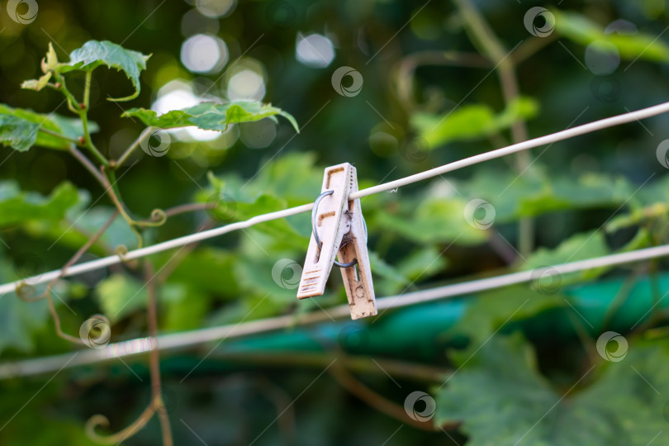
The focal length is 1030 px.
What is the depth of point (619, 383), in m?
0.653
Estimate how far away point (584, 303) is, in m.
0.719
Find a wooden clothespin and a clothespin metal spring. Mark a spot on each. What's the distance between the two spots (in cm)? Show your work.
Wooden clothespin: at (339, 242), depth ≈ 45.4 cm
Clothespin metal spring: at (316, 232), depth ≈ 45.4 cm
Offset in the image plane ≈ 1.1 cm
Depth offset = 45.4 - 45.4 = 0.0 cm
Distance = sqrt(offset in the image plane^2 + depth offset^2) = sqrt(1.1^2 + 0.0^2) = 1.1 cm
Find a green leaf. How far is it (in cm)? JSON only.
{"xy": [211, 116], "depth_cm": 49.8}
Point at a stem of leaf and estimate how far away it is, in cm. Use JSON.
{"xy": [86, 121], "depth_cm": 51.3}
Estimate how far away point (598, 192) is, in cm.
75.5
